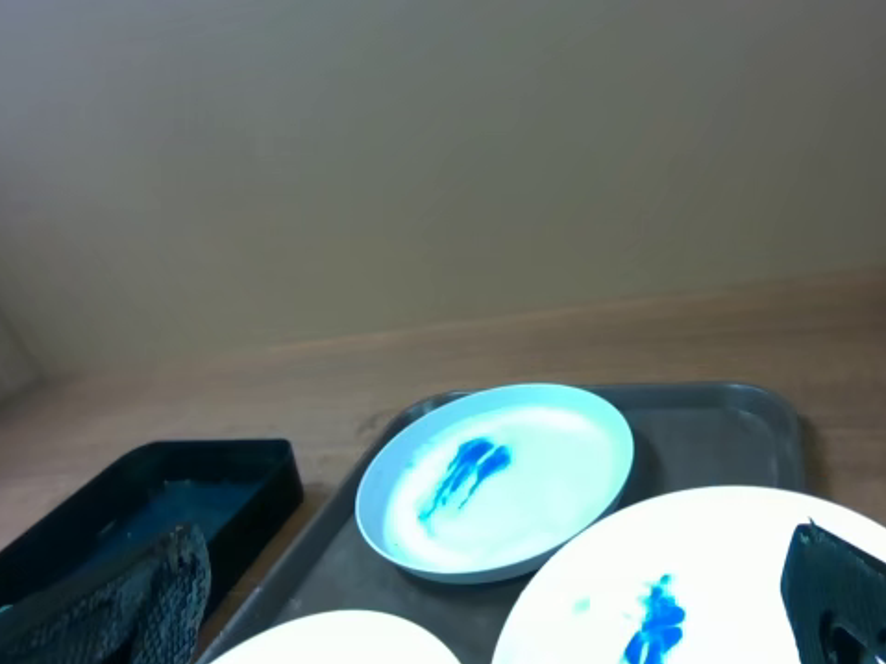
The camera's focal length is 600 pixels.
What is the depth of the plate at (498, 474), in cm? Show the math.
Actual size ~ 18.0 cm
Edges: (391, 560), (599, 396)
Size in the image = sqrt((599 - 391)**2 + (560 - 396)**2) = 265 px
Distance = focal length * actual size / size in the image = 600 * 18.0 / 265 = 40.8 cm
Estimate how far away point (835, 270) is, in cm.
55.6
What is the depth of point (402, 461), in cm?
43.7
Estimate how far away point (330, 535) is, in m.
0.40
